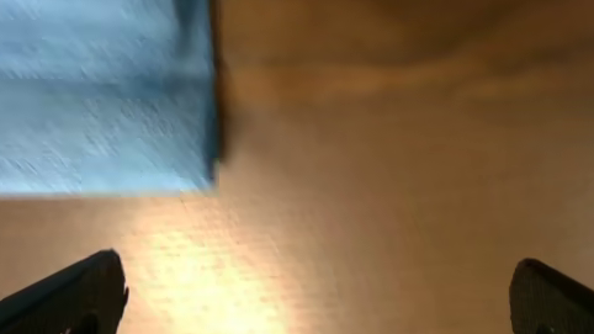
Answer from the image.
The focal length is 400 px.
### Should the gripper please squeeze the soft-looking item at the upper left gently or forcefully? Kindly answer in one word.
Gently

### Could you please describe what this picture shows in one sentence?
A blurry close view shows a blue, folded-looking cloth on a brown wooden-looking surface, with two dark gripper fingertips at the bottom corners.

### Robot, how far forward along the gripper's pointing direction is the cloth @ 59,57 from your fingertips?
7.8 cm from the fingertips.

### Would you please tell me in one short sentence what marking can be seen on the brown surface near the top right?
It has blurry darker and lighter brown streaks, like wood grain.

